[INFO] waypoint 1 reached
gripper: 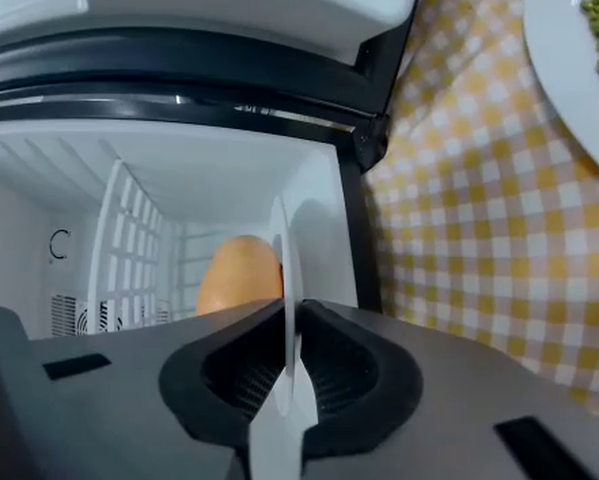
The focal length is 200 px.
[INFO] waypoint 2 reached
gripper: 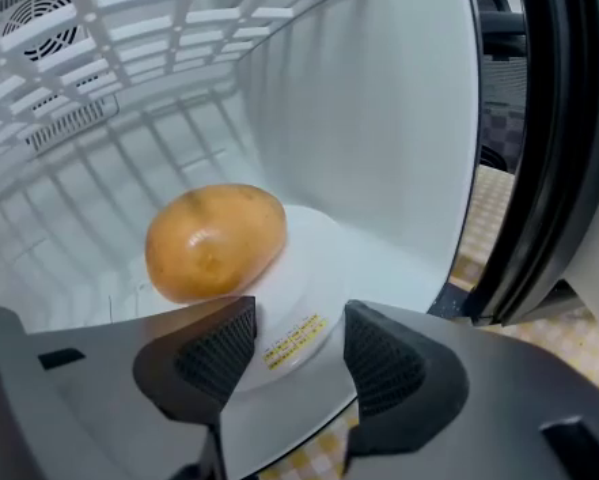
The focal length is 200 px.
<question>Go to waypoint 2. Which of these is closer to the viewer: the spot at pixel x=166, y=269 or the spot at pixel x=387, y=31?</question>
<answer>the spot at pixel x=387, y=31</answer>
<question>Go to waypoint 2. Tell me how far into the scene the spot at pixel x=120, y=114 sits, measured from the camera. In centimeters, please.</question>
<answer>12.1 centimetres</answer>
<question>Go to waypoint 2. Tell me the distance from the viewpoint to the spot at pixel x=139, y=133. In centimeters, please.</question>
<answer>14.0 centimetres</answer>
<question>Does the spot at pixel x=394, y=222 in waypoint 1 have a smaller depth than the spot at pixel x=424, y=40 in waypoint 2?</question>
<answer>no</answer>
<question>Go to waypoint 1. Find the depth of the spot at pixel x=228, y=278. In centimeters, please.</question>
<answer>12.6 centimetres</answer>
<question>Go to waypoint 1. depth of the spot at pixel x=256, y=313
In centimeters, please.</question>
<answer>9.9 centimetres</answer>
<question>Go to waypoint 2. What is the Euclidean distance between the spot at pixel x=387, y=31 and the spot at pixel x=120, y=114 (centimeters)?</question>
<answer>20.9 centimetres</answer>
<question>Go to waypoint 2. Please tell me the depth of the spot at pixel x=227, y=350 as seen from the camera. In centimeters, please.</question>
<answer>8.3 centimetres</answer>
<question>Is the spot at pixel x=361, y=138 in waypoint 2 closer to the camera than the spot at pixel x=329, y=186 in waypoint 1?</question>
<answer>yes</answer>
